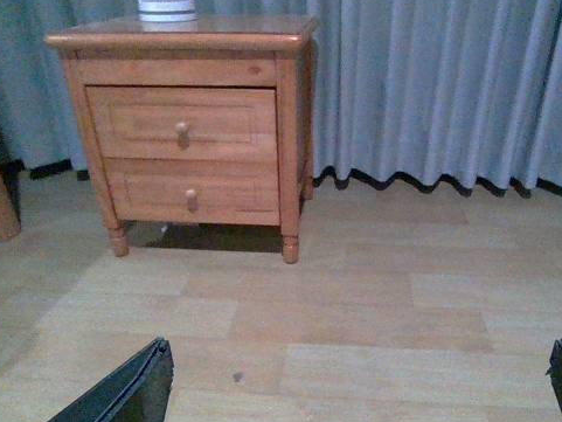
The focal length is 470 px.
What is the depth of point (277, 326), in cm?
93.3
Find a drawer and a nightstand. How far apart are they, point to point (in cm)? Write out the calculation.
Drawer: pixel (141, 123), depth ≈ 90.6 cm
Nightstand: pixel (194, 111), depth ≈ 88.8 cm
Offset across the image ≈ 10.9 cm
Depth offset = 90.6 - 88.8 = 1.8 cm
Total distance = sqrt(offset across the image^2 + depth offset^2) = sqrt(10.9^2 + 1.8^2) = 11.0 cm
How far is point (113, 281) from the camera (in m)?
1.054
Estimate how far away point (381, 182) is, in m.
1.436
